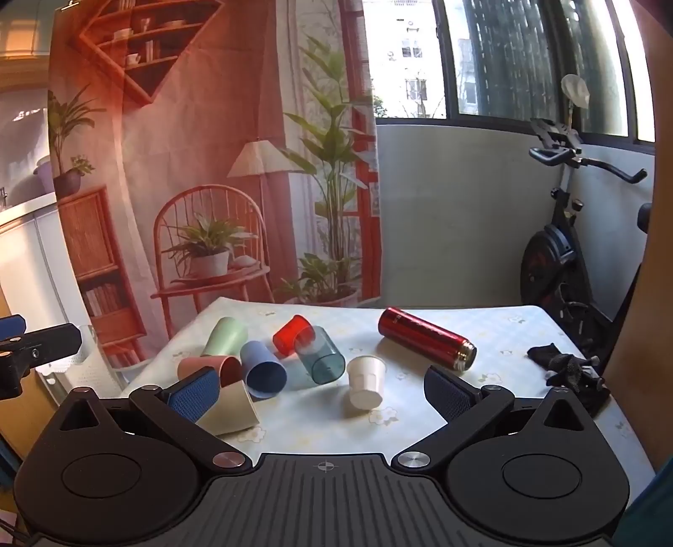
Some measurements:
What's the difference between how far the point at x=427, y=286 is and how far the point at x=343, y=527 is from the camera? 160.1 cm
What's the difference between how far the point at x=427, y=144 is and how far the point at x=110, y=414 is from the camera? 125.6 cm
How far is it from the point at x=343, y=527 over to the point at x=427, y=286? 169.7 cm
